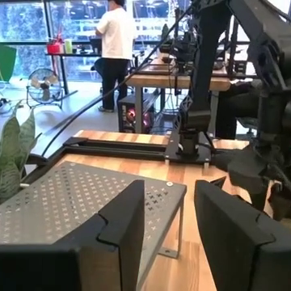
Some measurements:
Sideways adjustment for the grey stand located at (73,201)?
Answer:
Laterally, the grey stand located at (73,201) lies away from the gripper tips by 11.0 cm to the left.
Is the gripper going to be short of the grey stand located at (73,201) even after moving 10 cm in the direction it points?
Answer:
Yes.
